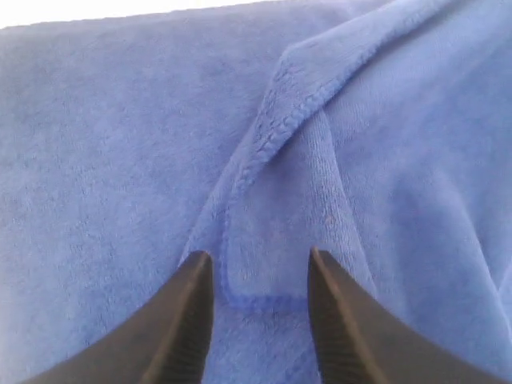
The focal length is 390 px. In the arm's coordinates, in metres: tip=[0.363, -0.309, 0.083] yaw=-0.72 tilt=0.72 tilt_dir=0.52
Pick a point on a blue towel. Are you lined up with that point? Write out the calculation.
Blue towel: pixel (310, 96)
Spot straight below the gripper: (228, 284)
Offset right in the picture ≈ 0.030 m
Offset up in the picture ≈ 0.080 m
Picture right, in the arm's axes = (cos(yaw), sin(yaw)) = (cos(-0.72), sin(-0.72)) = (0.752, -0.659)
Picture up, in the arm's axes = (-sin(yaw), cos(yaw)) = (0.659, 0.752)
Move = offset right · picture right + offset up · picture up = 0.030 · (0.752, -0.659) + 0.080 · (0.659, 0.752) = (0.075, 0.040) m
Goal = tip + move = (0.363, -0.309) + (0.075, 0.040) = (0.438, -0.269) m
Length of the move = √(0.075² + 0.040²) = 0.085 m
Lined up (within 0.02 m)? 0.085 ≥ 0.02, so no
